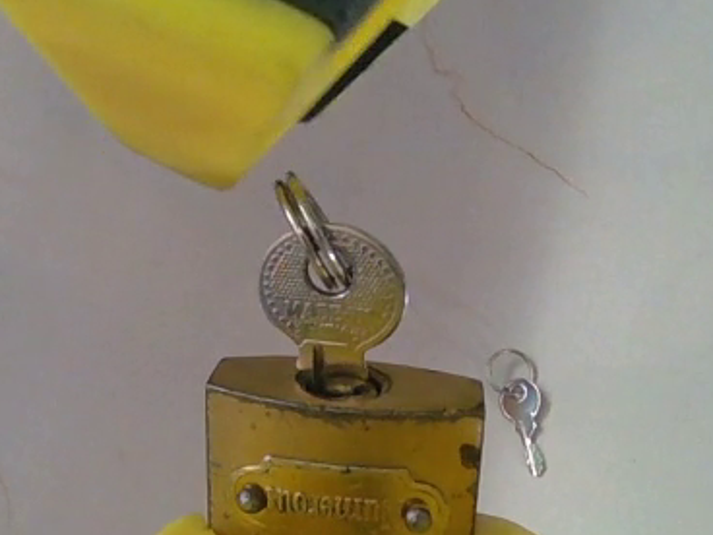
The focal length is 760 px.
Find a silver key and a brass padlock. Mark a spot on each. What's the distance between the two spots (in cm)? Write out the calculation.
Silver key: at (340, 324), depth ≈ 8.8 cm
Brass padlock: at (340, 495), depth ≈ 8.0 cm
Difference in the image plane ≈ 1.8 cm
Depth difference = 8.8 − 8.0 = 0.8 cm
Total distance = √(difference in the image plane² + depth difference²) = √(1.8² + 0.8²) = 2.0 cm
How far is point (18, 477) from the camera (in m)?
0.328
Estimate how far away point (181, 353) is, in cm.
31.5
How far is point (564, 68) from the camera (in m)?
0.287
